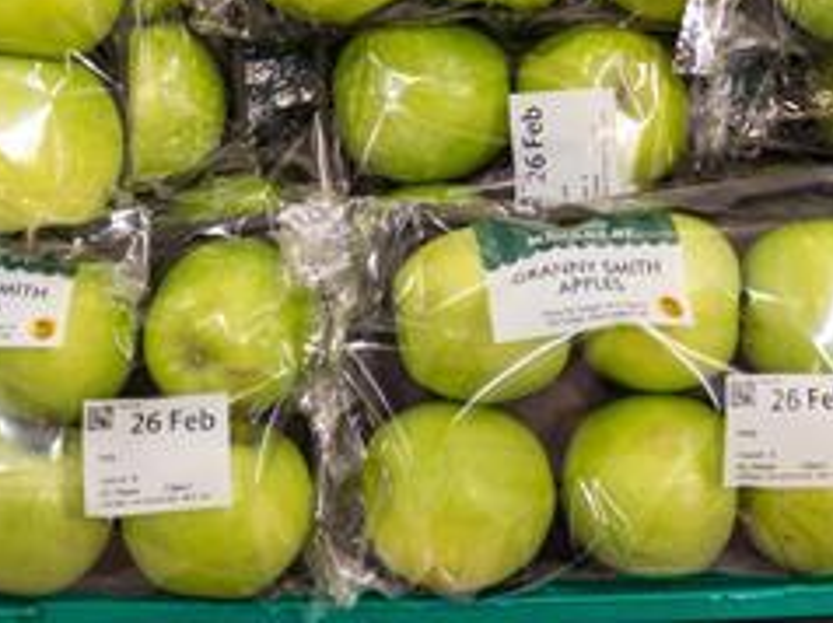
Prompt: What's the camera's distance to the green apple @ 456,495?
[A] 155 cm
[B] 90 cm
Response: B

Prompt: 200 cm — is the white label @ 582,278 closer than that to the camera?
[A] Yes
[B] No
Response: A

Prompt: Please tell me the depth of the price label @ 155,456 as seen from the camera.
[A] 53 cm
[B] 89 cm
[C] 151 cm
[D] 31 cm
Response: B

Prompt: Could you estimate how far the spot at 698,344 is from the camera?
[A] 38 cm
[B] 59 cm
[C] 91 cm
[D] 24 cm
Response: C

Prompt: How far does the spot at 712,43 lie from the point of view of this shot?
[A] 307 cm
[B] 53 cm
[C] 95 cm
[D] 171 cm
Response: C

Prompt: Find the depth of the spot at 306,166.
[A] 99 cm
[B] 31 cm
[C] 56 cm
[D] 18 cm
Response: A

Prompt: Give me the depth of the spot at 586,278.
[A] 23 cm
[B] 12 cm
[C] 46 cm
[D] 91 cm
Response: D

